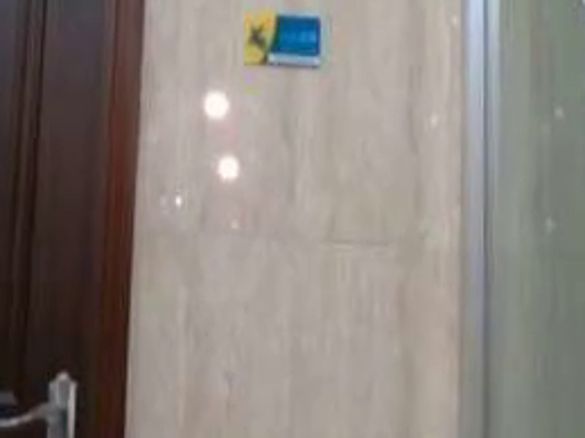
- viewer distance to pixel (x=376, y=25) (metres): 1.2
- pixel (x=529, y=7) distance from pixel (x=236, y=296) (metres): 0.6
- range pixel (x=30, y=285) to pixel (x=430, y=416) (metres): 0.7
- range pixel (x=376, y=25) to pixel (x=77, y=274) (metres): 0.6
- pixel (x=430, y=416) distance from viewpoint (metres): 1.1
